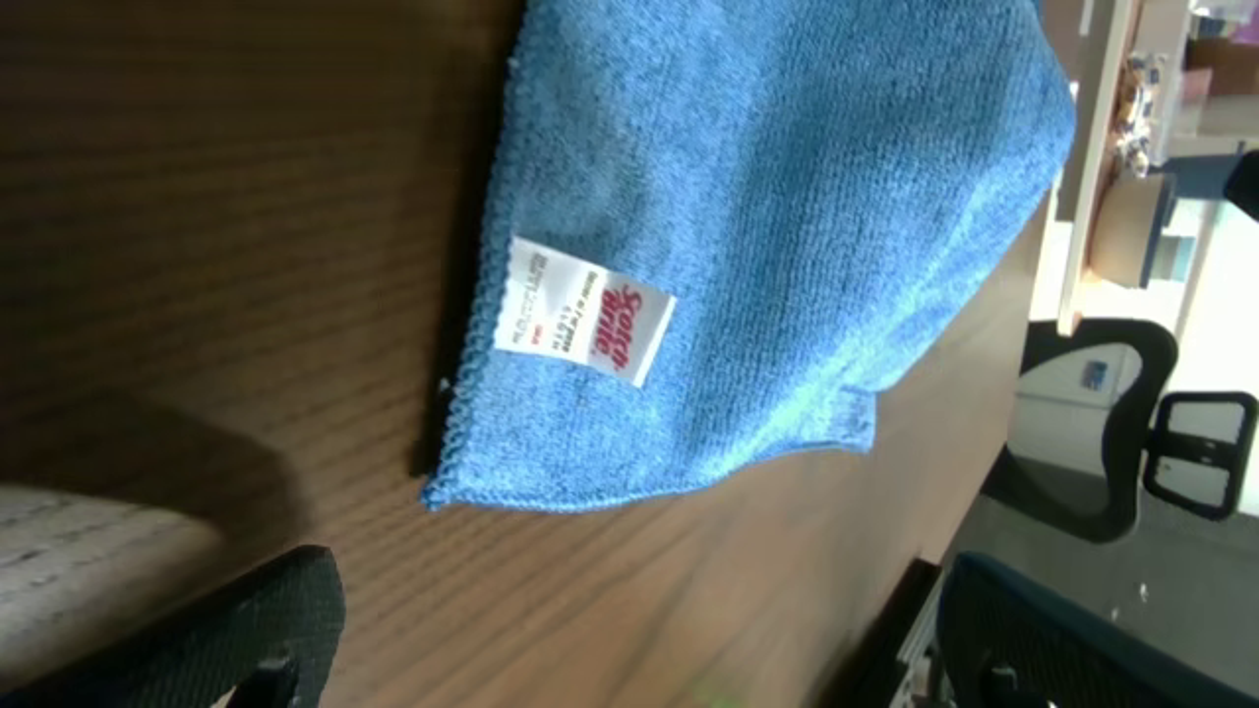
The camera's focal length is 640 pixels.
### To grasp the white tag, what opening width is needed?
20 mm

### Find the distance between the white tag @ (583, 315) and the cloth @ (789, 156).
85 mm

